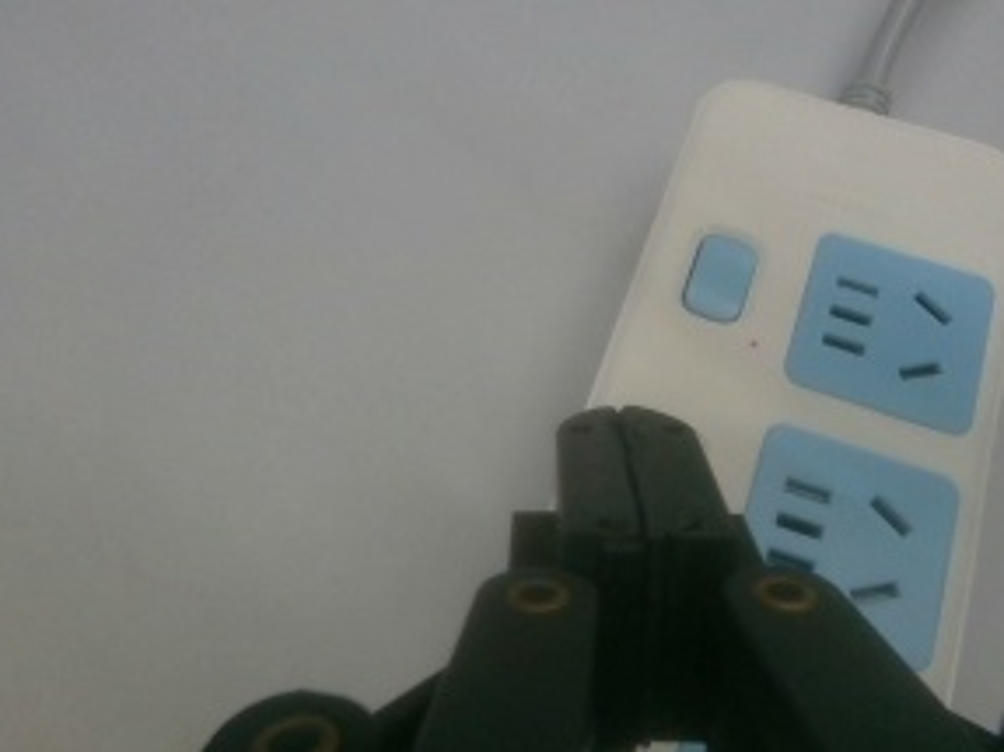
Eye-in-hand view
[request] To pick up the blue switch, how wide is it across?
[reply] 0.011m
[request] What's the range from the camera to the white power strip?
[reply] 0.139m
